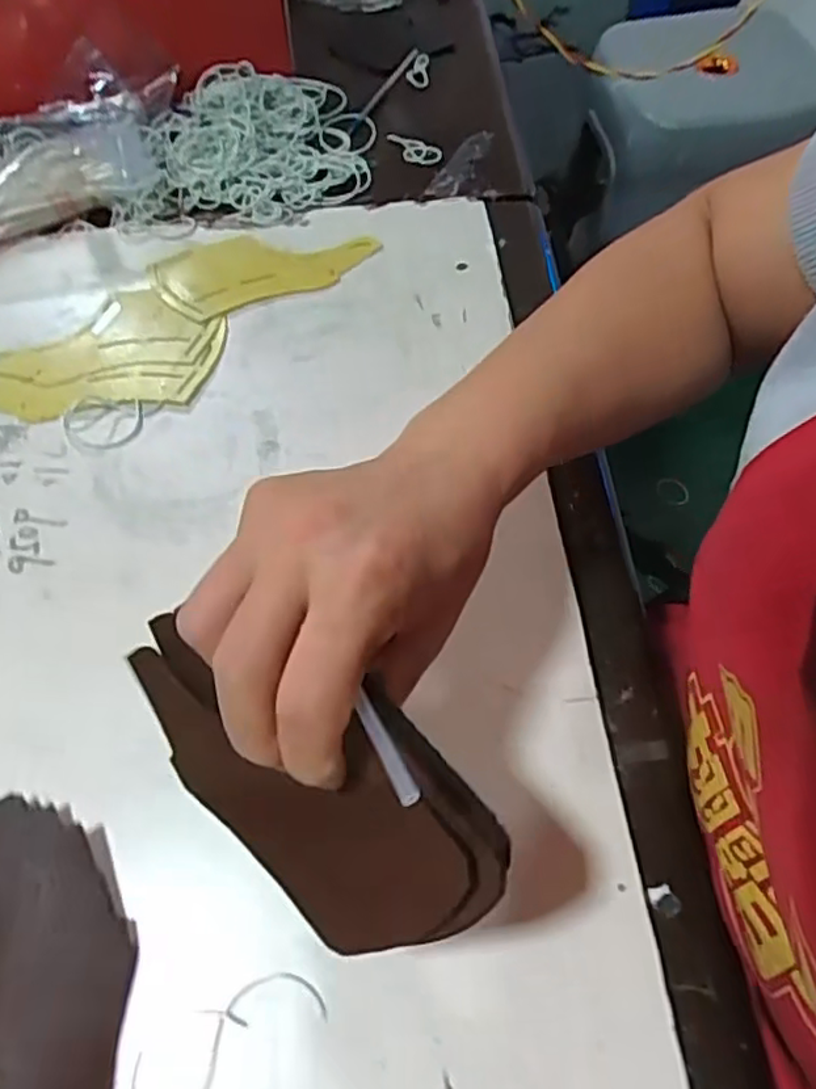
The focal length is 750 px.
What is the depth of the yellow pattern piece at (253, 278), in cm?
49.0
